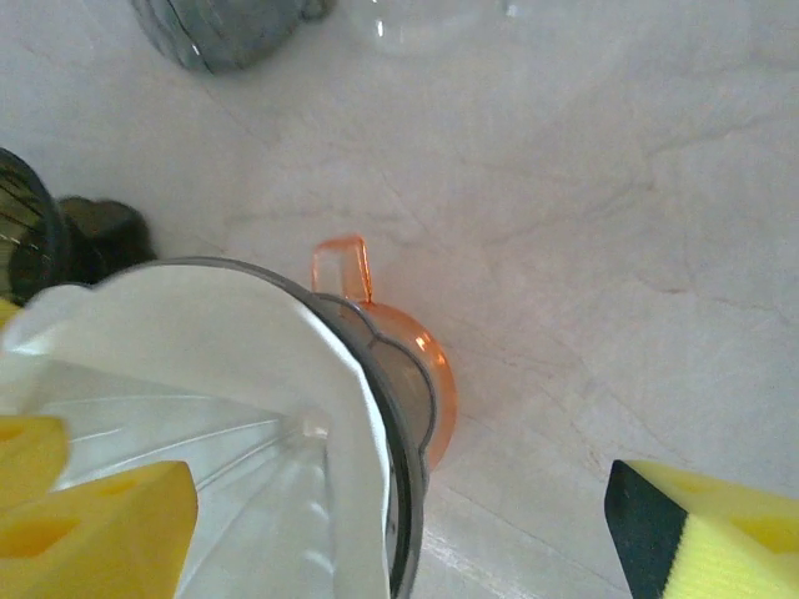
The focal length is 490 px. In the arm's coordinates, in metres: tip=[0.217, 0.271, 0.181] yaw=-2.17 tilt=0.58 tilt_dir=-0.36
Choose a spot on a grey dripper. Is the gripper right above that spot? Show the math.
Grey dripper: at (406, 501)
Spot straight below the gripper: (403, 482)
Offset right in the image ≈ 0.000 m
Offset up in the image ≈ -0.004 m
Image right, in the arm's axes = (cos(yaw), sin(yaw)) = (cos(-2.17), sin(-2.17)) = (-0.564, -0.826)
Image up, in the arm's axes = (-sin(yaw), cos(yaw)) = (0.826, -0.564)
Move = offset right × image right + offset up × image up = 0.000 × (-0.564, -0.826) + (-0.004) × (0.826, -0.564) = (-0.003, 0.002) m
Target = tip + move = (0.217, 0.271) + (-0.003, 0.002) = (0.214, 0.273) m
Distance to move = √((-0.003)² + 0.002²) = 0.004 m
Lined up (within 0.02 m)? 0.004 < 0.02, so yes
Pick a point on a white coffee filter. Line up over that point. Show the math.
White coffee filter: at (214, 325)
Spot straight below the gripper: (403, 482)
Offset right in the image ≈ -0.046 m
Offset up in the image ≈ 0.032 m
Image right, in the arm's axes = (cos(yaw), sin(yaw)) = (cos(-2.17), sin(-2.17)) = (-0.564, -0.826)
Image up, in the arm's axes = (-sin(yaw), cos(yaw)) = (0.826, -0.564)
Move = offset right × image right + offset up × image up = -0.046 × (-0.564, -0.826) + 0.032 × (0.826, -0.564) = (0.052, 0.020) m
Target = tip + move = (0.217, 0.271) + (0.052, 0.020) = (0.269, 0.291) m
Distance to move = √(0.052² + 0.020²) = 0.056 m
Lined up already (within 0.02 m)? 0.056 ≥ 0.02, so no
